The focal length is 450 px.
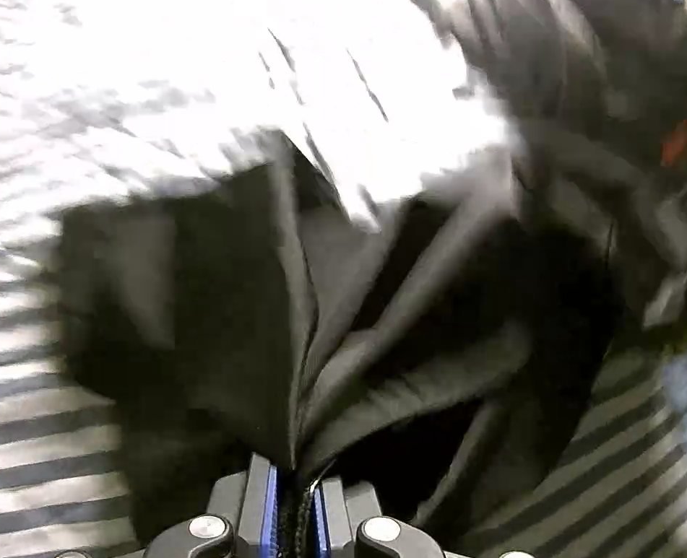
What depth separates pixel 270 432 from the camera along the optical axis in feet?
0.39

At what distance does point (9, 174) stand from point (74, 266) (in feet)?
0.35

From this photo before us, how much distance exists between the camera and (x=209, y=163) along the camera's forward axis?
26.5cm

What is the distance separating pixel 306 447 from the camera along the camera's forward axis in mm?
113

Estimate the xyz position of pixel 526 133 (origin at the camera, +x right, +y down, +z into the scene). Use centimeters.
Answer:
(15.1, -12.0, 33.3)

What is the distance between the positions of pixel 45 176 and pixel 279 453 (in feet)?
0.81

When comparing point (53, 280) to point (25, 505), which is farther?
point (53, 280)

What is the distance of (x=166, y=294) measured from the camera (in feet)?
0.61

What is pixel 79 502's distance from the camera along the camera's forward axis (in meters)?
0.16

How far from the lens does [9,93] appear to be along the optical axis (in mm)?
270

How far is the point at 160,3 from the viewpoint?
1.161ft

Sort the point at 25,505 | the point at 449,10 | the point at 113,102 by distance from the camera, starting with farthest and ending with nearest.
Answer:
the point at 449,10 > the point at 113,102 > the point at 25,505

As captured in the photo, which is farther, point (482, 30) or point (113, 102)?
point (482, 30)

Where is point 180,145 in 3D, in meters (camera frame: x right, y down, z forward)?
(-0.102, -0.089, 0.268)

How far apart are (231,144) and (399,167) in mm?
111

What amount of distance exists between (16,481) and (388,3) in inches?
20.28

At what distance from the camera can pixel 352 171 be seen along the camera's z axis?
0.933 feet
